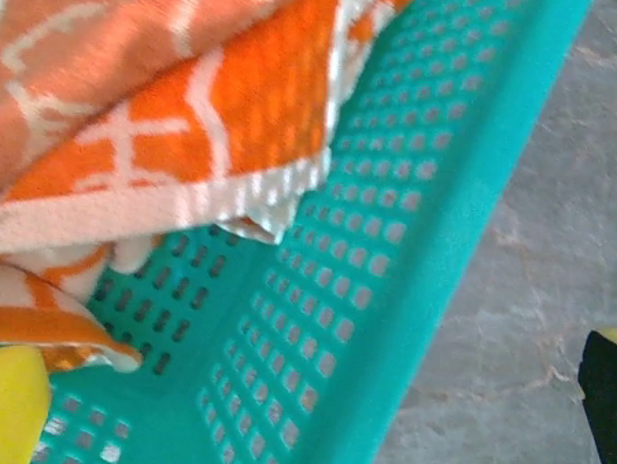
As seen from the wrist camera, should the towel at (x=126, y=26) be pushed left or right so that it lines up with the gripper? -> right
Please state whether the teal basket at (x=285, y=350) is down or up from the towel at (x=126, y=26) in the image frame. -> down
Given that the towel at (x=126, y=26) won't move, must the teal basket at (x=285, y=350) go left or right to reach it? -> left
